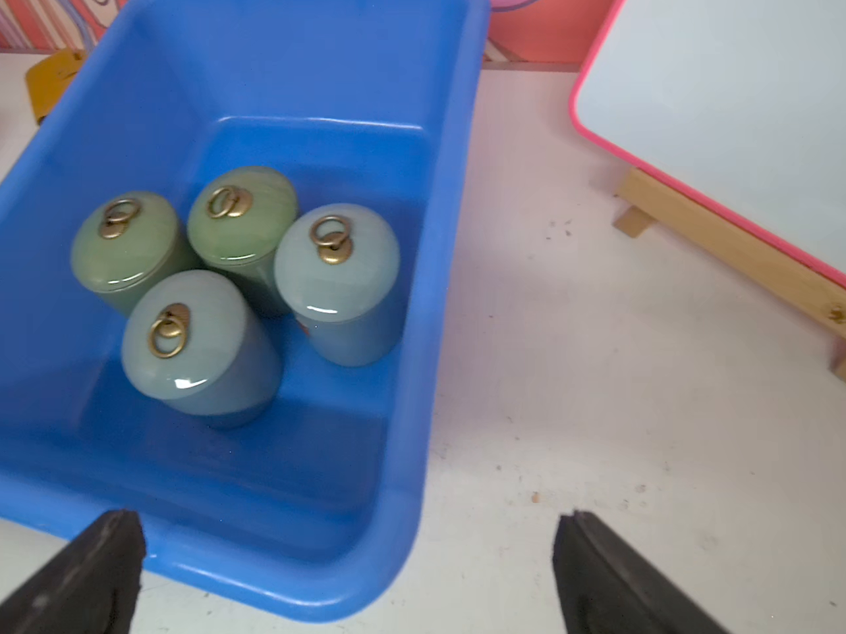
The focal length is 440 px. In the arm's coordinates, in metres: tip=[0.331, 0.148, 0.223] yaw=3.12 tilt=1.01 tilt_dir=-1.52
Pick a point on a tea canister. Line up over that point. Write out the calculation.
Tea canister: pixel (340, 247)
Going straight down, the gripper lands at: (389, 554)
Gap right in the image ≈ -0.027 m
Gap up in the image ≈ 0.152 m
Image right, in the arm's axes = (cos(yaw), sin(yaw)) = (cos(3.12), sin(3.12)) = (-1.000, 0.022)
Image up, in the arm's axes = (-sin(yaw), cos(yaw)) = (-0.022, -1.000)
Move = gap right · image right + gap up · image up = -0.027 · (-1.000, 0.022) + 0.152 · (-0.022, -1.000) = (0.024, -0.153) m
Target = tip + move = (0.331, 0.148) + (0.024, -0.153) = (0.355, -0.005) m
Length of the move = √(0.024² + (-0.153)²) = 0.155 m
Lined up before moving (within 0.02 m)? 0.155 ≥ 0.02, so no
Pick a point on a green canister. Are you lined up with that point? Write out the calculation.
Green canister: pixel (243, 214)
Going straight down, the gripper lands at: (389, 554)
Gap right in the image ≈ -0.095 m
Gap up in the image ≈ 0.187 m
Image right, in the arm's axes = (cos(yaw), sin(yaw)) = (cos(3.12), sin(3.12)) = (-1.000, 0.022)
Image up, in the arm's axes = (-sin(yaw), cos(yaw)) = (-0.022, -1.000)
Move = gap right · image right + gap up · image up = -0.095 · (-1.000, 0.022) + 0.187 · (-0.022, -1.000) = (0.091, -0.189) m
Target = tip + move = (0.331, 0.148) + (0.091, -0.189) = (0.422, -0.041) m
Length of the move = √(0.091² + (-0.189)²) = 0.210 m
Lined up (within 0.02 m)? 0.210 ≥ 0.02, so no
